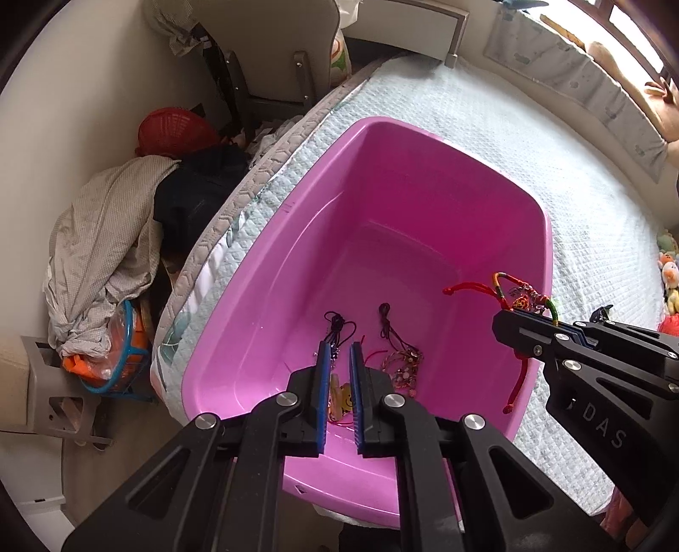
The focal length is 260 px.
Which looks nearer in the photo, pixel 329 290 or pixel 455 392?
pixel 455 392

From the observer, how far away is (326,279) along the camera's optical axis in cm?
37.4

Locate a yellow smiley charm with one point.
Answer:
(346, 399)

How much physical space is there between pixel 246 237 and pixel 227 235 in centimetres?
4.1

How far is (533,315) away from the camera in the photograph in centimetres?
11.5

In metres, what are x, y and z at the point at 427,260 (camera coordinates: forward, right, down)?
(0.396, 0.138, -0.038)

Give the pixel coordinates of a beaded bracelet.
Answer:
(403, 362)

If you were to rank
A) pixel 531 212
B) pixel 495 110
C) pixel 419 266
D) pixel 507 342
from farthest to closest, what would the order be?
pixel 495 110 > pixel 419 266 > pixel 531 212 > pixel 507 342

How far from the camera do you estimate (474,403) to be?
22.1 centimetres

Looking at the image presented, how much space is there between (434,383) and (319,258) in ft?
0.757

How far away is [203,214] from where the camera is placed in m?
0.560

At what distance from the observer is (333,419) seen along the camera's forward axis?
31.3cm

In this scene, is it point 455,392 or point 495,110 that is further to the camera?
point 495,110

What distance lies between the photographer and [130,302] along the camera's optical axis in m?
0.586

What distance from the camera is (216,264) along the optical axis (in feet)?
1.232

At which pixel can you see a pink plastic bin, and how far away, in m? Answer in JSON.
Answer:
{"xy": [424, 140], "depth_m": 0.250}

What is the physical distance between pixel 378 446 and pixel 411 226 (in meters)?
0.360

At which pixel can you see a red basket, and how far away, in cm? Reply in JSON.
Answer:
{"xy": [174, 127], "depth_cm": 61.9}

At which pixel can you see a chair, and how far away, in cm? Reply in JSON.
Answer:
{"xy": [276, 63], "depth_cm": 53.6}

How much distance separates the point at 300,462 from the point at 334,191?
0.837ft

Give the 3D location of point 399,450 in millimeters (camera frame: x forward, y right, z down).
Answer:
(65, 18, 49)

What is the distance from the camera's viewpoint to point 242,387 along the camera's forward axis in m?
0.229
